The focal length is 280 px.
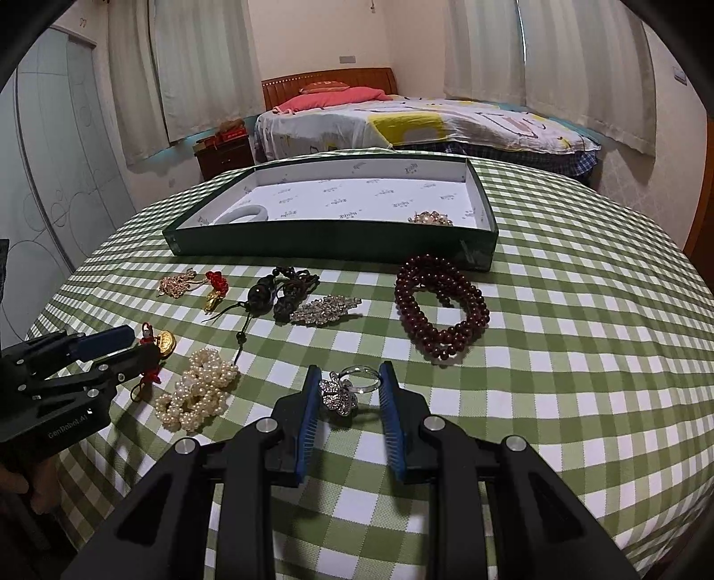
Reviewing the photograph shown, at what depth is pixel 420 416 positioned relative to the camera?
0.08 m

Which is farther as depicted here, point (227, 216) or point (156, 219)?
point (156, 219)

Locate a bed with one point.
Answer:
(424,121)

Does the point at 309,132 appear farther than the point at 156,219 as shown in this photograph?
Yes

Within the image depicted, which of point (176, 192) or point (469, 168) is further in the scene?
point (176, 192)

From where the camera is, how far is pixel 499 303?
159mm

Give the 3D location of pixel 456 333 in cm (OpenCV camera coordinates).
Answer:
(5.8, 1.5, 13.9)

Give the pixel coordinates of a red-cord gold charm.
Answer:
(167, 343)

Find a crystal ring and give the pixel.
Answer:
(351,386)

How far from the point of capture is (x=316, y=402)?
0.318 ft

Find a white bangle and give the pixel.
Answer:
[242,212]

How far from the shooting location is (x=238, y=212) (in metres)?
0.31

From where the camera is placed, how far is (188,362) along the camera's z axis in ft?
0.51

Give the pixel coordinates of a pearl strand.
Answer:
[199, 388]

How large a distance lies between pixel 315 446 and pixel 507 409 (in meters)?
0.09

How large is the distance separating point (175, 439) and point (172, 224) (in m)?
0.25

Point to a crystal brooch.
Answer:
(324, 308)

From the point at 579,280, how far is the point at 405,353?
6.52 inches

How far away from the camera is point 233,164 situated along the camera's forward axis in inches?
72.86

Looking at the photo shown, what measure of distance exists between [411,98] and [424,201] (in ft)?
8.23

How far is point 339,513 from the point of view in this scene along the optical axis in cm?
8.6

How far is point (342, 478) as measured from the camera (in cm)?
9.8

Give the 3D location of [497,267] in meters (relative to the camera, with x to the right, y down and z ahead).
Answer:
(0.114, -0.030, 0.185)
